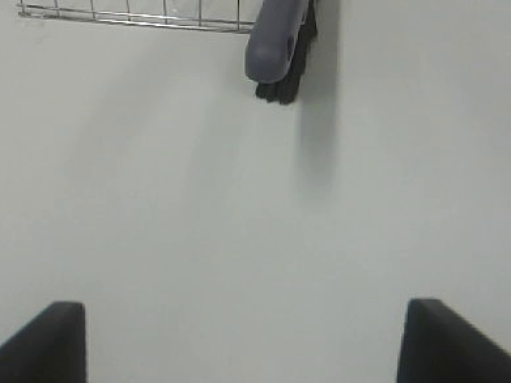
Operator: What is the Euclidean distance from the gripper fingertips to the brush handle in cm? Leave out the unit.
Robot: 28.9
